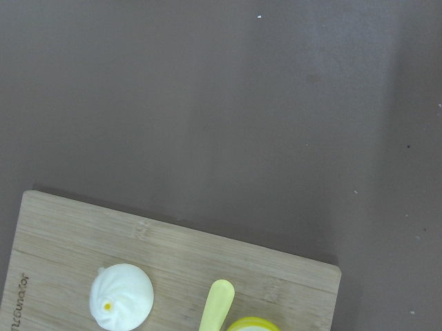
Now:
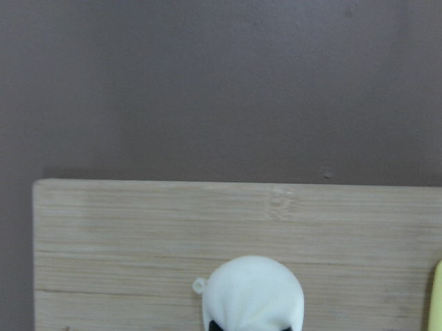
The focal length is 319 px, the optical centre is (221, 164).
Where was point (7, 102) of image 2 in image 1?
[22, 143]
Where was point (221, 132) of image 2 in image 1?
[126, 183]
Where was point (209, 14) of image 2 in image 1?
[132, 116]
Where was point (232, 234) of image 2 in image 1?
[113, 241]
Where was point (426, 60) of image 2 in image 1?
[243, 164]
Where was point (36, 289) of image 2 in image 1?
[12, 248]
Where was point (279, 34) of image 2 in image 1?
[166, 134]
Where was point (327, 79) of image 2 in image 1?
[187, 164]
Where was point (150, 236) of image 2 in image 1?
[72, 233]
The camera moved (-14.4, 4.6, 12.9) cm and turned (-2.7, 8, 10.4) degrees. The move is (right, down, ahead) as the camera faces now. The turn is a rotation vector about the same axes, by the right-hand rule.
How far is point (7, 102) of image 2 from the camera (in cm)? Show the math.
In image 1: (22, 143)
Lens distortion: small
With the camera's turn undone = (22, 143) rotated by (2.7, -8, -10.4) degrees = (-49, 169)
Disparity in y = 169 - 102 = 67 px
Pixels from centre = 169 - 164 = 5 px
Depth = (focal length × move down - pixels from centre × move ahead) / disparity = (319 × 4.6 - 5 × 12.9) / 67 = (1467.4 - 64.5) / 67 = 1402.9 / 67 = 20.9 cm
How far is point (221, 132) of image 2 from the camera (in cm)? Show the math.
In image 1: (126, 183)
Lens distortion: small
With the camera's turn undone = (126, 183) rotated by (2.7, -8, -10.4) degrees = (80, 190)
Disparity in x = 80 - 221 = -141 px
Pixels from centre = 80 - 221 = -141 px
Depth = (focal length × move right - pixels from centre × move ahead) / disparity = (319 × (-14.4) - (-141) × 12.9) / (-141) = (-4593.6 - (-1818.9)) / (-141) = -2774.7 / (-141) = 19.7 cm
